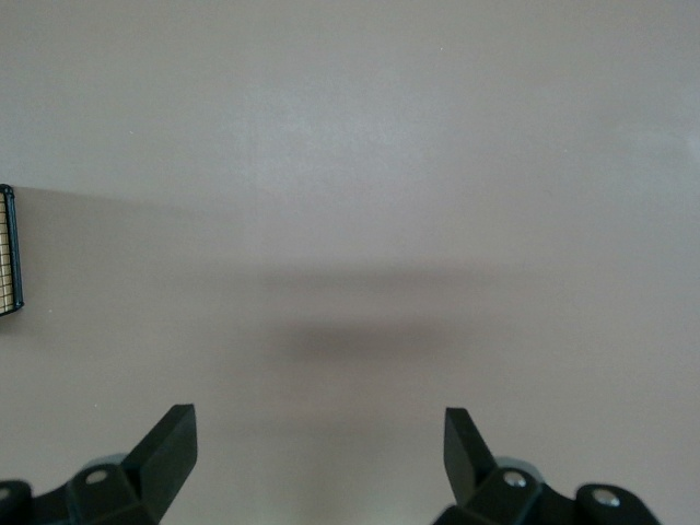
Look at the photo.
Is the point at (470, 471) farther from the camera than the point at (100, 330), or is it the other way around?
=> the point at (100, 330)
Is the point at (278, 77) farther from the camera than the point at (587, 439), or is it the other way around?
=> the point at (587, 439)
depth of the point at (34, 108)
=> approximately 509 mm
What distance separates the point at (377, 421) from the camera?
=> approximately 578 mm
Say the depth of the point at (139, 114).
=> approximately 513 mm
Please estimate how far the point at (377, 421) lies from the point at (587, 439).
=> approximately 298 mm
